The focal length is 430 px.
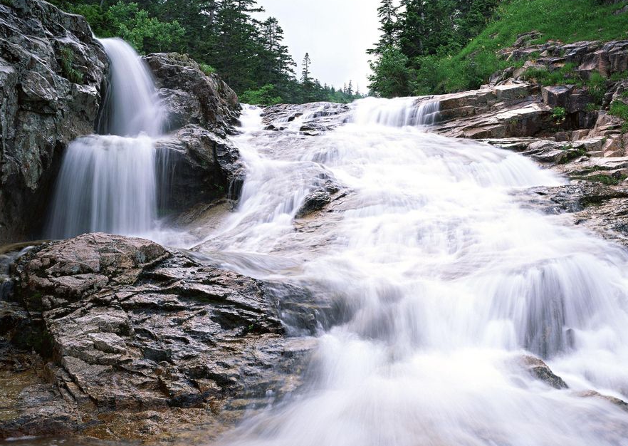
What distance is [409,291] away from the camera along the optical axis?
567 centimetres

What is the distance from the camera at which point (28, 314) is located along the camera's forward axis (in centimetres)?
418

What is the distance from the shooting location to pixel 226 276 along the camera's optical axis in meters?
4.79

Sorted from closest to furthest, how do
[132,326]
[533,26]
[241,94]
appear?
[132,326]
[533,26]
[241,94]

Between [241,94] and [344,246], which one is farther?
[241,94]

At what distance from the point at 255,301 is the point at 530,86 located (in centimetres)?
1476

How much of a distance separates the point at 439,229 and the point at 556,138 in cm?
771

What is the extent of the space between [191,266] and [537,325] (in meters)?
4.22

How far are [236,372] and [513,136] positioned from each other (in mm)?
12961

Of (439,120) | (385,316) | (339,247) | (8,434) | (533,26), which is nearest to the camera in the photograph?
(8,434)

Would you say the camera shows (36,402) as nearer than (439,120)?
Yes

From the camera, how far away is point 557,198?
326 inches

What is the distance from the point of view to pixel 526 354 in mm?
4442

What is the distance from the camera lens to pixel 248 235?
8833 millimetres

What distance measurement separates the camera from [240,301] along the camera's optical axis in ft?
14.7

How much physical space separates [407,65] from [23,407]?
25.3 meters

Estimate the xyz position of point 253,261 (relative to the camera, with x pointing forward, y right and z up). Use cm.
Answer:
(574, -78, -52)

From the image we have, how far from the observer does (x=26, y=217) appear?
821 cm

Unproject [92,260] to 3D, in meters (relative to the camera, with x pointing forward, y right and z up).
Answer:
(4.57, -2.20, -0.39)

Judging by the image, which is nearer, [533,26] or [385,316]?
[385,316]

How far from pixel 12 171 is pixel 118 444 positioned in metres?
6.02

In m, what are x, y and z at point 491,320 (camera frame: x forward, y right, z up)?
(5.20, 2.27, -1.24)

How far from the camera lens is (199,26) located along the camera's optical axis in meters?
33.8
